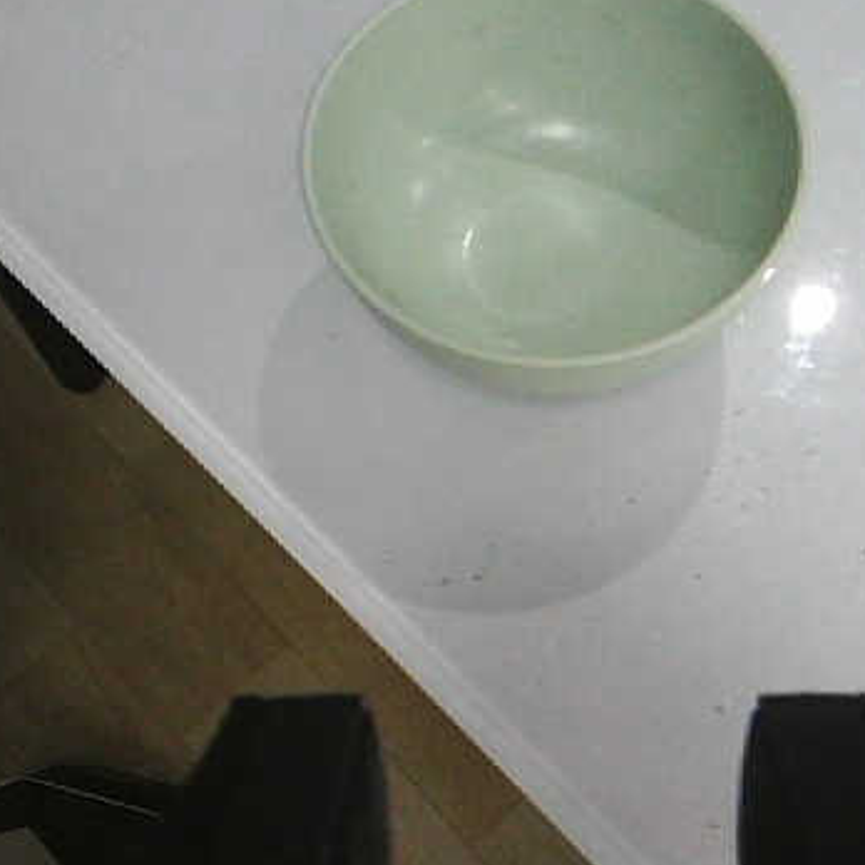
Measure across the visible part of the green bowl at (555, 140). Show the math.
Real size: about 12.5 cm
Edge pixels: (357, 35), (743, 293)
Size in pixels = sqrt((743 - 357)^2 + (293 - 35)^2) = 464 px
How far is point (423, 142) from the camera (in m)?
0.360
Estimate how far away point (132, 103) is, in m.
0.404
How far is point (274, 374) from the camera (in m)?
0.363
